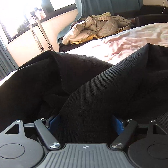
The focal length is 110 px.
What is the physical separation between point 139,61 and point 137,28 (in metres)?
0.488

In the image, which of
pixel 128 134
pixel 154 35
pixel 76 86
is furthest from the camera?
pixel 154 35

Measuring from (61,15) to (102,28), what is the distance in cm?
73.2

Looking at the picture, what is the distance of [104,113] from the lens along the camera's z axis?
0.123 meters

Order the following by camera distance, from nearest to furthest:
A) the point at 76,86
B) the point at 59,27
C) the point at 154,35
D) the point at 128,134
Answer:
1. the point at 128,134
2. the point at 76,86
3. the point at 154,35
4. the point at 59,27

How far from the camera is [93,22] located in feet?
3.266

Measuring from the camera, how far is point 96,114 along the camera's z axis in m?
0.122

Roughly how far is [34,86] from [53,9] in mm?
1683

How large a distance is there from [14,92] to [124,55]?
0.333 m

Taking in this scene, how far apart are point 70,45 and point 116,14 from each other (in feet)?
3.132

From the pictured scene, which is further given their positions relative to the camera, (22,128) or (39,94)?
(39,94)

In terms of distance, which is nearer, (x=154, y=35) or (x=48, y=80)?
(x=48, y=80)

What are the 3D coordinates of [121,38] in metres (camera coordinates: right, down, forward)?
(0.173, -0.217, 0.447)

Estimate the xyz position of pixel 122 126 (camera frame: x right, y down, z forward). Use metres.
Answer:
(0.037, 0.040, 0.092)

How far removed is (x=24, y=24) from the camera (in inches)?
53.89

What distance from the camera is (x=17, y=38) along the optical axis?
128.8cm

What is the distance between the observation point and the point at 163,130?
66mm

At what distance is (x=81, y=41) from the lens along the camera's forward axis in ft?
3.397

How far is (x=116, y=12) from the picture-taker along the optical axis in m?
1.342

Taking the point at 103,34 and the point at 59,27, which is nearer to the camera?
the point at 103,34

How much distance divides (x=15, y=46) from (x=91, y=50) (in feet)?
4.957

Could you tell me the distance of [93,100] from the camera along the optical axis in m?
0.125

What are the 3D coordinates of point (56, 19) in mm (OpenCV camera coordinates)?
(-400, -944, 1314)
